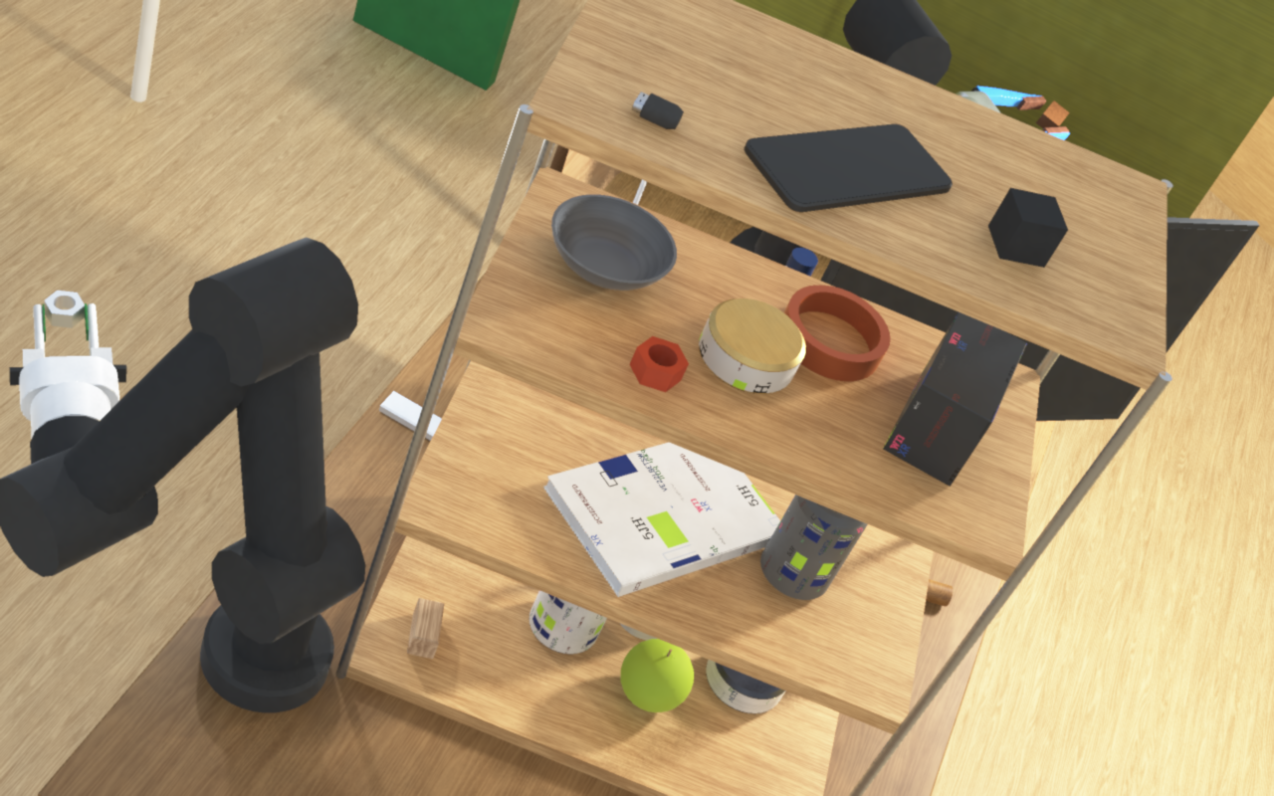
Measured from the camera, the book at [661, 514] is 1.58 meters away.
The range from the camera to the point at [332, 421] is 2.73 meters.
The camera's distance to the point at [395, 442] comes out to 1.90 meters.
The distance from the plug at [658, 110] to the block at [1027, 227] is 0.28 meters.
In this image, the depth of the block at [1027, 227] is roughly 1.24 meters.
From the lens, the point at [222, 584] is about 1.54 meters away.
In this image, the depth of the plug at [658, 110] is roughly 1.23 meters.
